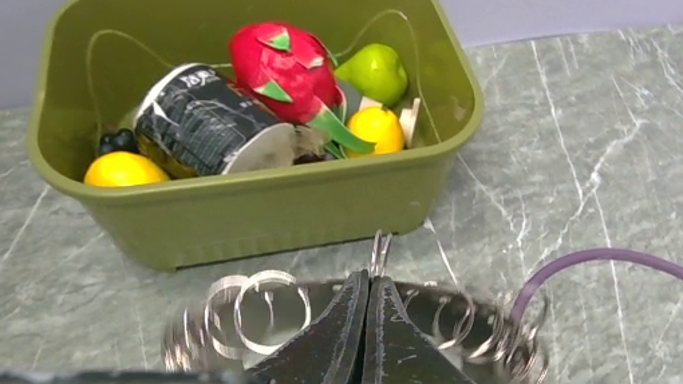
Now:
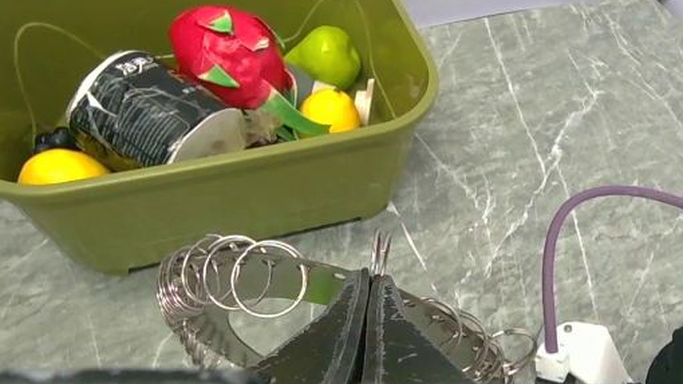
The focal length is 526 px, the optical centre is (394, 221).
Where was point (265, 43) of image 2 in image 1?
[320, 61]
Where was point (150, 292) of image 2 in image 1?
[194, 290]
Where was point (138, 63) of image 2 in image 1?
[201, 76]
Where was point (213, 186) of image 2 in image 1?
[263, 197]
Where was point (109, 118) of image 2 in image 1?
[171, 127]
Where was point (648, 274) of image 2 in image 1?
[680, 309]
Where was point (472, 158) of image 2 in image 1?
[510, 180]
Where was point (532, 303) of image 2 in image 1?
[561, 328]
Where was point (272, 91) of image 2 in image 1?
[322, 107]
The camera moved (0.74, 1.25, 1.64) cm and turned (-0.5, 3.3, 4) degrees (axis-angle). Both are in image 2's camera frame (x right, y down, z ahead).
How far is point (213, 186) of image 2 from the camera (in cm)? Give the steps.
Same point in image 1: (263, 197)
Lens distortion: small
Corrected for the turn = (263, 197) rotated by (0.5, -3.3, -4) degrees = (229, 202)
Disparity in x = 229 - 213 = 16 px
Pixels from centre = 229 - 394 = -165 px
Depth = (focal length * move right - pixels from centre * move ahead) / disparity = (526 * 0.74 - (-165) * 1.64) / 16 = (389.24 - (-270.6)) / 16 = 659.84 / 16 = 41.2 cm
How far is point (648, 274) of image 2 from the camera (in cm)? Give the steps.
Same point in image 1: (680, 309)
Lens distortion: small
Corrected for the turn = (680, 309) rotated by (0.5, -3.3, -4) degrees = (647, 283)
Disparity in y = 283 - 274 = 9 px, too small to triangulate
Depth: about 57.2 cm
